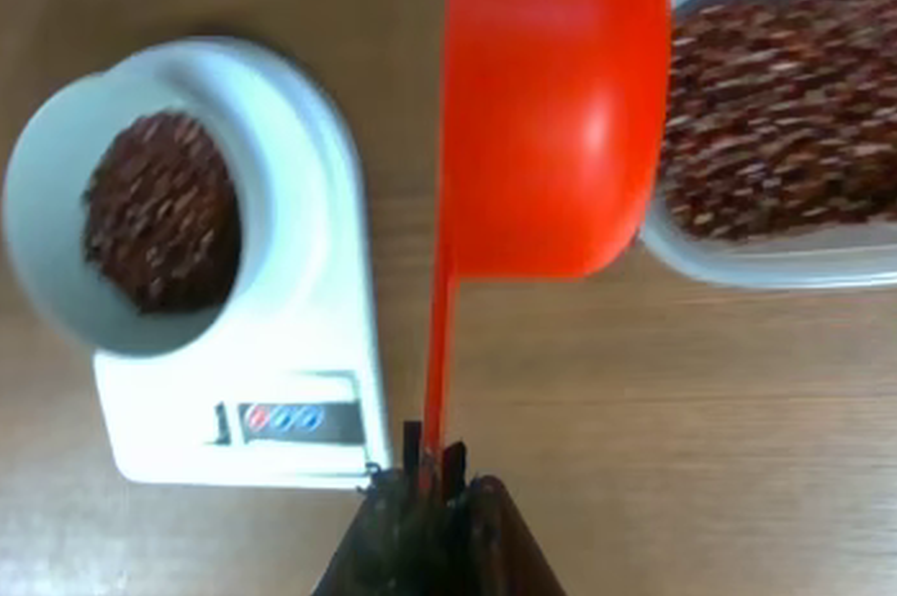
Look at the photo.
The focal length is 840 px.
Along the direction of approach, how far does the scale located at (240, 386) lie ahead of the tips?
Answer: ~269 millimeters.
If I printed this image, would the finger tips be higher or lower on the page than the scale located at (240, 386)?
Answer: Lower.
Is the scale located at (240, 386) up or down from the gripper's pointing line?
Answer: Down.
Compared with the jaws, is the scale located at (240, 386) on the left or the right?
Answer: Left.
